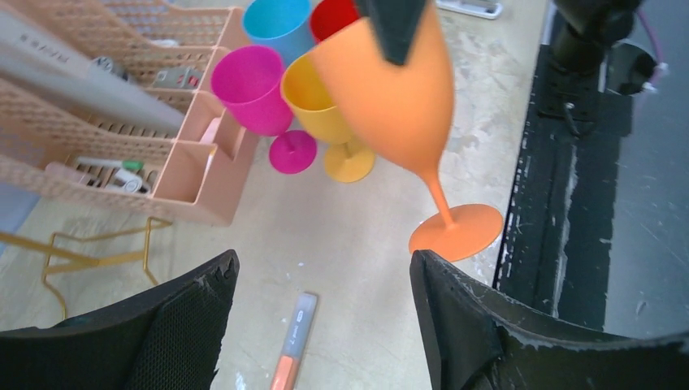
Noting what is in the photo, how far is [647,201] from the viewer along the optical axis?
406 mm

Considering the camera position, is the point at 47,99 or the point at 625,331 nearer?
the point at 625,331

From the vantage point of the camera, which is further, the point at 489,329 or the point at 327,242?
the point at 327,242

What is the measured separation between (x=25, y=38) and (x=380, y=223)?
15.40 inches

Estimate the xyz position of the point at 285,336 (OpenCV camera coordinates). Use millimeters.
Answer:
(-76, 165, 415)

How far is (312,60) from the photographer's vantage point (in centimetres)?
21.7

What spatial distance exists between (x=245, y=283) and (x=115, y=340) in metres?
0.408

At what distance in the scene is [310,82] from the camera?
394 millimetres

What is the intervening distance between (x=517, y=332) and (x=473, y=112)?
1.574ft

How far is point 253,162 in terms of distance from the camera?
0.527 metres

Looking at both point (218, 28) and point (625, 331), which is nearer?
point (625, 331)

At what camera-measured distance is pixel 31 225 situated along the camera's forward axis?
1.814ft

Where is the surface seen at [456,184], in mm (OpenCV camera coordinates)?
(141, -19, 462)

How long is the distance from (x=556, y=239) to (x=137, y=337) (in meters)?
0.443

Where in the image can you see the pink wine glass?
(248,85)

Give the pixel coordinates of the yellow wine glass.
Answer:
(321, 106)

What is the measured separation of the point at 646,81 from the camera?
46.2cm

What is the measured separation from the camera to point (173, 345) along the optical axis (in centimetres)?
9.0

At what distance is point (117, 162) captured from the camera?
1.817ft
